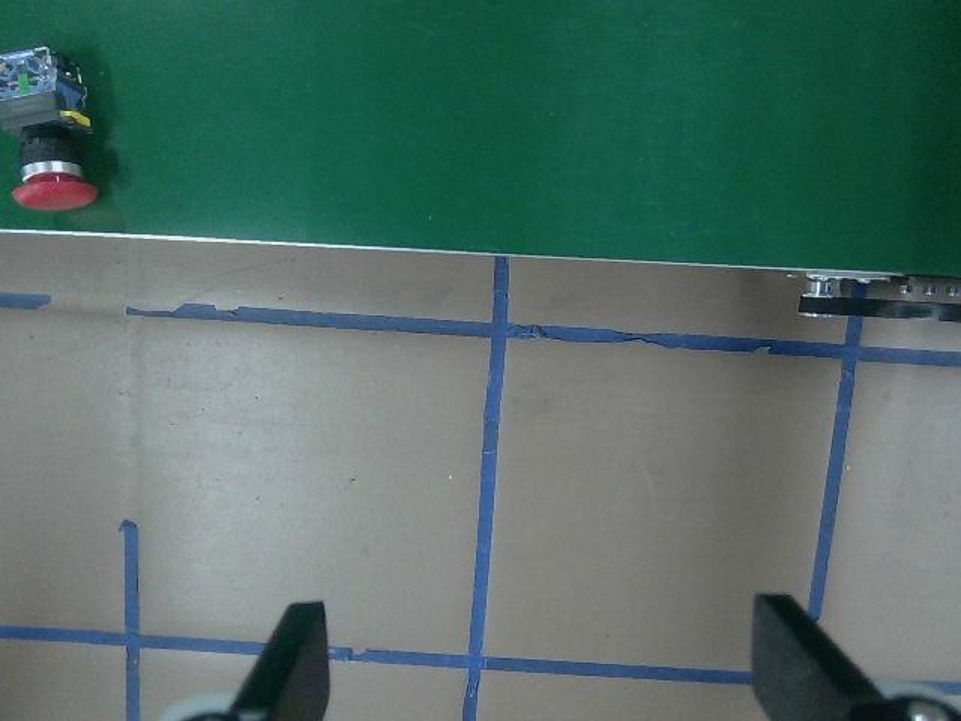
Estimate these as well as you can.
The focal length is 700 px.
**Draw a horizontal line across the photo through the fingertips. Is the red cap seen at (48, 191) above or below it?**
The red cap seen at (48, 191) appears above the fingertips in the photo.

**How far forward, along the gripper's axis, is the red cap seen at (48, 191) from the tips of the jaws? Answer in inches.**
8.8in or so.

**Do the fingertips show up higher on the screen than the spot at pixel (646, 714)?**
Yes.

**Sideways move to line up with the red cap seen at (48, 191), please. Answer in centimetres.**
Estimate: 24.3cm to the left.

